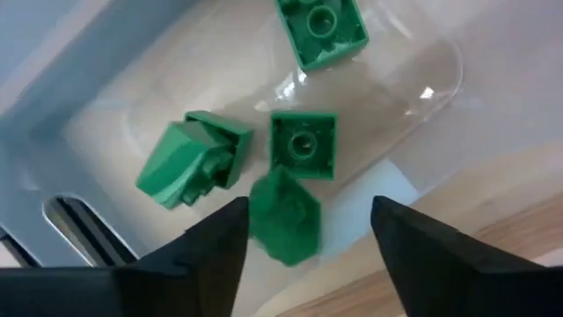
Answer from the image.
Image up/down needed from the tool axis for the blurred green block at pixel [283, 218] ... Down.
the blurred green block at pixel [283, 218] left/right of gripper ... Left.
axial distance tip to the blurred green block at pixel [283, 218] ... 0.013 meters.
